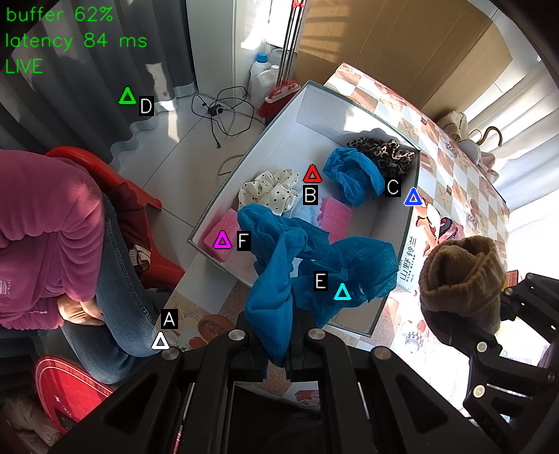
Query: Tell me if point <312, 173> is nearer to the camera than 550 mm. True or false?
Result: True
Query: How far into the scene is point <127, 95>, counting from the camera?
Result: I'd say 642 mm.
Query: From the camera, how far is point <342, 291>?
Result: Point <342, 291> sits about 129 mm away.
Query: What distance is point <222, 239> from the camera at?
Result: About 211 mm.
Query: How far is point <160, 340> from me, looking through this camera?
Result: It's about 224 mm away.
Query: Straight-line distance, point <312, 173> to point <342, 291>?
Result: Close to 234 mm.
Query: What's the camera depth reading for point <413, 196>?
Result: Estimated at 240 mm.
